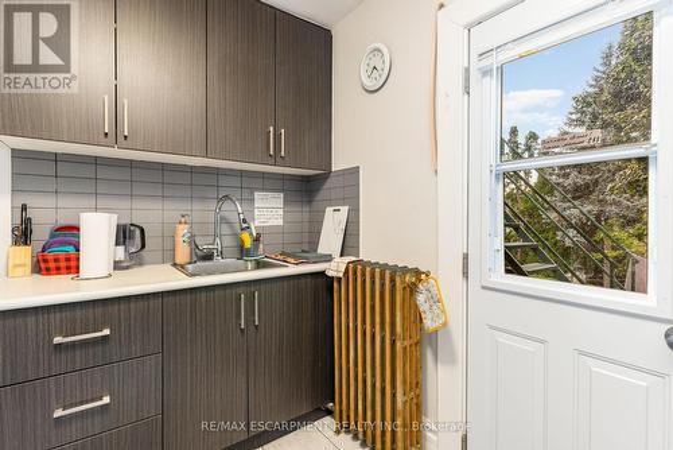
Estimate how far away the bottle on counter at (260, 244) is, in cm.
210.0
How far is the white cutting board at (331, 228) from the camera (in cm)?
211.3
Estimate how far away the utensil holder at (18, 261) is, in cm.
140.9
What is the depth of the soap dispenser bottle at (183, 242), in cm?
182.0
